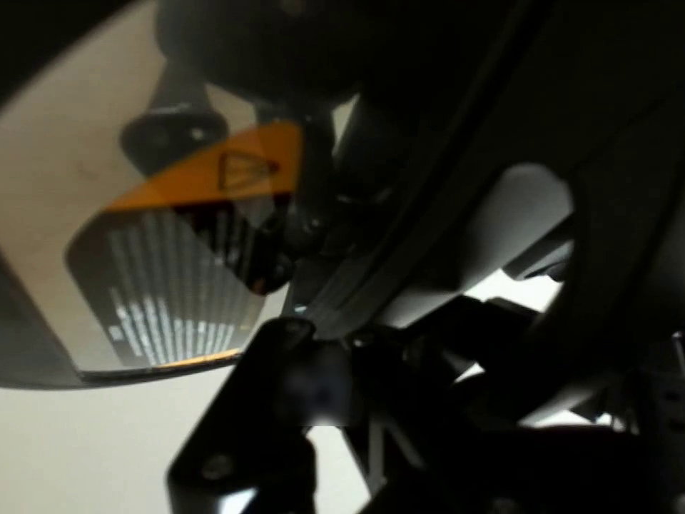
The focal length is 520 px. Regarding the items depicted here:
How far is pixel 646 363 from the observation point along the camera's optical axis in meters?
0.107

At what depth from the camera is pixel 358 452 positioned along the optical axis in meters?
0.122

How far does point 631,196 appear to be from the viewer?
7.9 centimetres

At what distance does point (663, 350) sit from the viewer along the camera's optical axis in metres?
0.114

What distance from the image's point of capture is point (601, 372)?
102mm

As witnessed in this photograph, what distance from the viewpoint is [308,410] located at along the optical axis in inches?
3.99

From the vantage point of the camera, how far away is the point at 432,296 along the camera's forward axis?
13.4 centimetres

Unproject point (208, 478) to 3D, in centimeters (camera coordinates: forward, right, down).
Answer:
(8.3, -2.1, 3.5)

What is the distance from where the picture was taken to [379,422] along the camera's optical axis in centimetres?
11.1

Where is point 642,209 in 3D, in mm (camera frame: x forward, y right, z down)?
(79, 47, -7)

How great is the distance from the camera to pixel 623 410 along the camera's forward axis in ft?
0.290
